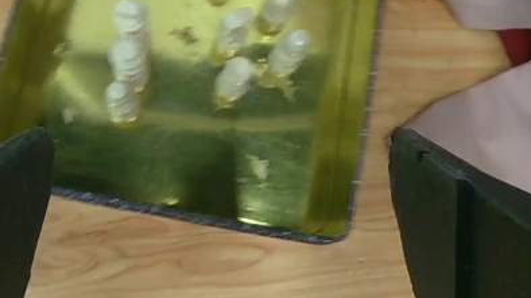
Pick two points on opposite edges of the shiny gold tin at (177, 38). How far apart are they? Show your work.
Actual size ≈ 17.9 cm
Edges: (16, 4), (371, 80)
Size in pixels = sqrt((371 - 16)^2 + (80 - 4)^2) = 363 px
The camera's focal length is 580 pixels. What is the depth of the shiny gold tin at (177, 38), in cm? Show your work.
Depth = focal length * actual size / size in pixels = 580 * 17.9 / 363 = 28.6 cm
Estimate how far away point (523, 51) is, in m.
0.342
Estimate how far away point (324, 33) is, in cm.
33.3
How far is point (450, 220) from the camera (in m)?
0.104
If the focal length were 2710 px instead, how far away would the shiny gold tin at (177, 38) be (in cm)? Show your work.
Depth = focal length * actual size / size in pixels = 2710 * 17.9 / 363 = 133.6 cm
